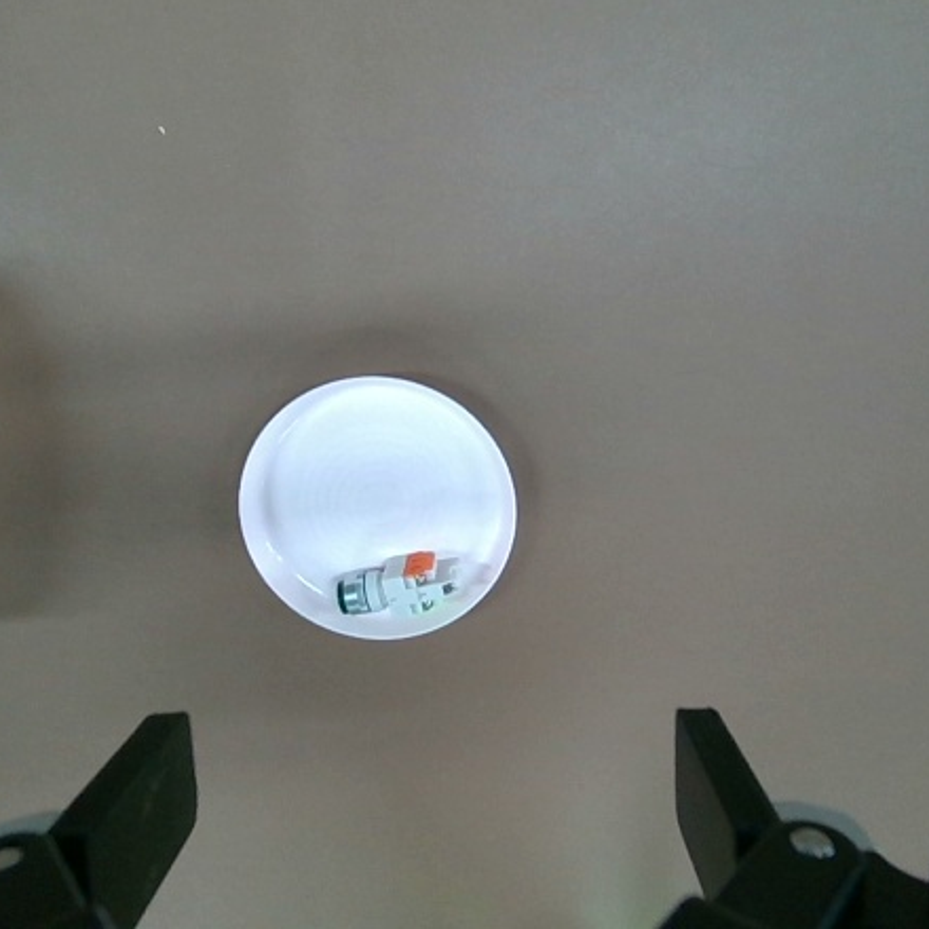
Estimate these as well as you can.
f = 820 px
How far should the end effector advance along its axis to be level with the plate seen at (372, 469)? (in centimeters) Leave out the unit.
38.7

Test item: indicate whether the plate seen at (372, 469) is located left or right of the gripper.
left

